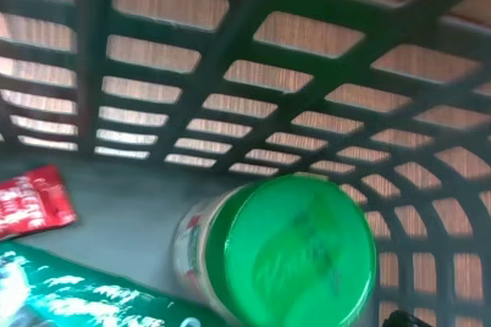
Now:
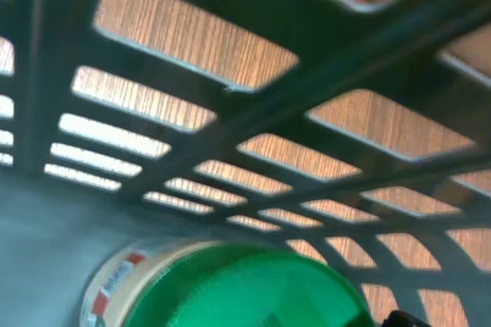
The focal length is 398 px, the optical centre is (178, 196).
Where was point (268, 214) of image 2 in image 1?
[317, 166]
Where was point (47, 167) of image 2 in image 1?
[168, 157]
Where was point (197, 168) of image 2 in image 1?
[266, 140]
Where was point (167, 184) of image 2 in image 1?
[247, 155]
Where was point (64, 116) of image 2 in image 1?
[193, 120]
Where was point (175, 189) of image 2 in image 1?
[252, 158]
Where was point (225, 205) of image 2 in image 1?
[285, 164]
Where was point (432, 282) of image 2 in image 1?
[434, 194]
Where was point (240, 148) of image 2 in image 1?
[293, 122]
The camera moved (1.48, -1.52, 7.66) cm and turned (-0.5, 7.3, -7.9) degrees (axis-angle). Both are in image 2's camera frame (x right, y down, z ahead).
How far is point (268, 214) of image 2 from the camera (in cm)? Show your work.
Same point in image 1: (317, 166)
Lens distortion: small
With the camera's turn undone = (317, 166) rotated by (0.5, -7.3, 7.9) degrees = (265, 179)
Parallax in y = 179 - 214 = -35 px
Pixels from centre = 179 - 196 = -17 px
Depth = (focal length · move down - pixels from centre · move ahead) / parallax = (398 · (-1.52) - (-17) · 7.66) / (-35) = (-604.96 - (-130.22)) / (-35) = -474.74 / (-35) = 13.6 cm
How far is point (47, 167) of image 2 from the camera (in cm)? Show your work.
Same point in image 1: (168, 157)
Lens distortion: small
With the camera's turn undone = (168, 157) rotated by (0.5, -7.3, 7.9) degrees = (123, 149)
Parallax in x = 123 - 47 = 76 px
Pixels from centre = 123 - 178 = -55 px
Depth = (focal length · move right - pixels from centre · move ahead) / parallax = (398 · 1.48 - (-55) · 7.66) / 76 = (589.04 - (-421.3)) / 76 = 1010.34 / 76 = 13.3 cm
